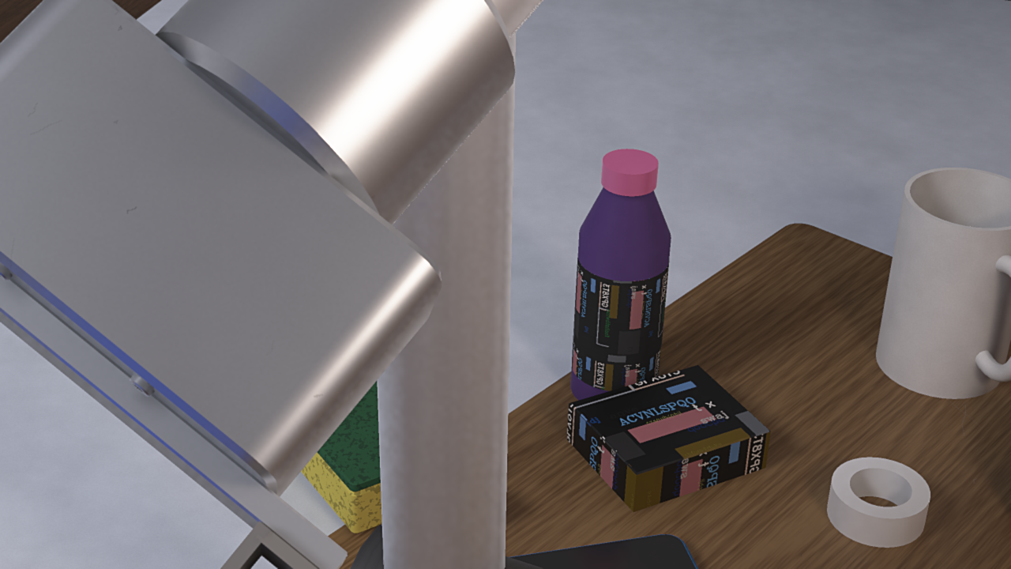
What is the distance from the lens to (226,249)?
0.974 ft

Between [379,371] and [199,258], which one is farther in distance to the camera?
[379,371]

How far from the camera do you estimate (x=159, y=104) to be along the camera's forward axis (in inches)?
11.88

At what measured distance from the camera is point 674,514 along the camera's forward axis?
84.2cm

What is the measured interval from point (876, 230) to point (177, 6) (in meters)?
0.660

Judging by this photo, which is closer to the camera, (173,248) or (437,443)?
(173,248)

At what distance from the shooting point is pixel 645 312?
0.885 m

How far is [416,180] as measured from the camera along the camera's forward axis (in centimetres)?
32.1

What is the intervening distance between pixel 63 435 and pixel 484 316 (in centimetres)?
42.8

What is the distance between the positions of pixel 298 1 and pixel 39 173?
2.26 inches

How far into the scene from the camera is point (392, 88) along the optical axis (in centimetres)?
30.6

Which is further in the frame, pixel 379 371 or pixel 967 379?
pixel 967 379

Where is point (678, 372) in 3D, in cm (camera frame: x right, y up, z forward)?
(9.7, -5.0, 90.7)

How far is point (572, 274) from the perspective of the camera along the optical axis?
1047 mm

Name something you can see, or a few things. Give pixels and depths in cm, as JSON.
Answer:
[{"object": "box", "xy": [667, 437], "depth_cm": 85.5}]

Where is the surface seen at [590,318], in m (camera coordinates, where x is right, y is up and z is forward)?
(0.047, -0.019, 0.892)

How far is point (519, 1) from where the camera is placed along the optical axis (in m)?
0.332

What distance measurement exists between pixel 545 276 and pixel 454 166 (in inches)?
21.43
